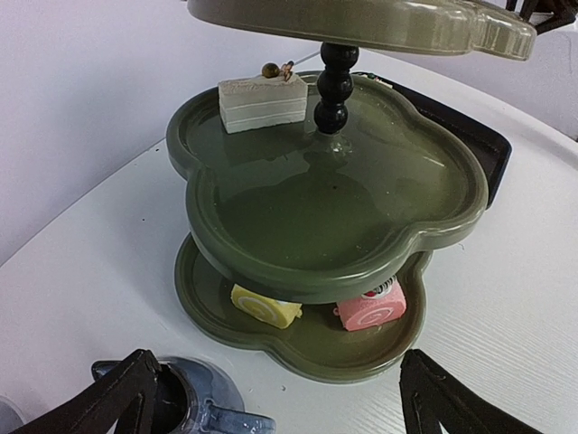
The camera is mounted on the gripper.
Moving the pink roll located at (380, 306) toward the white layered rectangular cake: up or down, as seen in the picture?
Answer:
up
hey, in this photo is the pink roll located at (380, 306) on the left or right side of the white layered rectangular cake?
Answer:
right
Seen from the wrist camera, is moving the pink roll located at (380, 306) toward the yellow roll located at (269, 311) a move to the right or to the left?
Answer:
left
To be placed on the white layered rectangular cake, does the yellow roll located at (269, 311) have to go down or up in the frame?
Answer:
up
